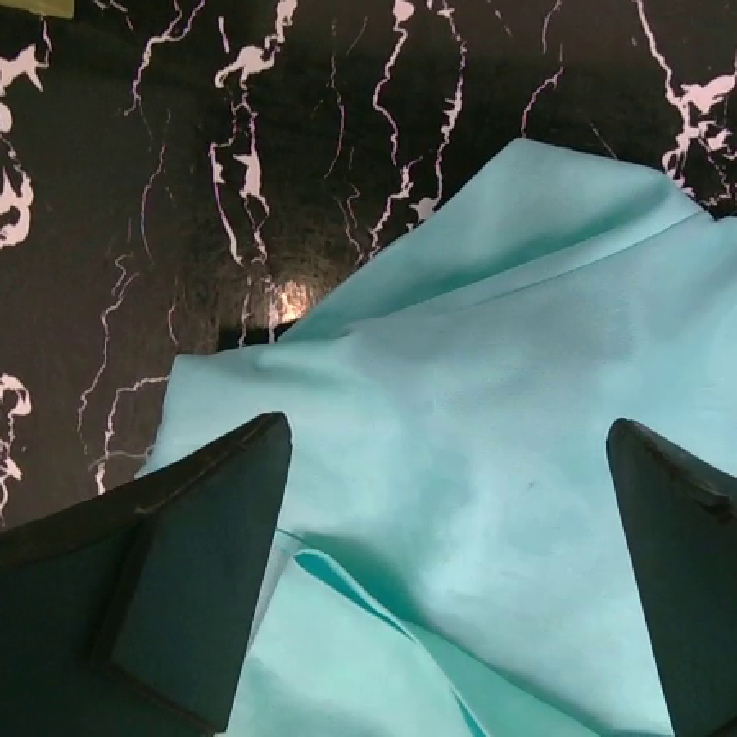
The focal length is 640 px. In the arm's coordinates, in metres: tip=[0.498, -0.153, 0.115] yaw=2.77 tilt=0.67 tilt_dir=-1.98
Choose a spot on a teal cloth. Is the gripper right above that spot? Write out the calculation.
Teal cloth: at (457, 596)
Spot straight below the gripper: (447, 373)
Gap right in the picture ≈ 0.005 m
Gap up in the picture ≈ -0.103 m
Picture right, in the arm's axes = (cos(yaw), sin(yaw)) = (cos(2.77), sin(2.77)) = (-0.932, 0.363)
Picture up, in the arm's axes = (-sin(yaw), cos(yaw)) = (-0.363, -0.932)
Move = gap right * picture right + gap up * picture up = 0.005 * (-0.932, 0.363) + (-0.103) * (-0.363, -0.932) = (0.033, 0.098) m
New position = tip + move = (0.498, -0.153) + (0.033, 0.098) = (0.531, -0.055) m
Length of the move = sqrt(0.033^2 + 0.098^2) = 0.103 m
Lined up (within 0.02 m)? 0.103 >= 0.02, so no
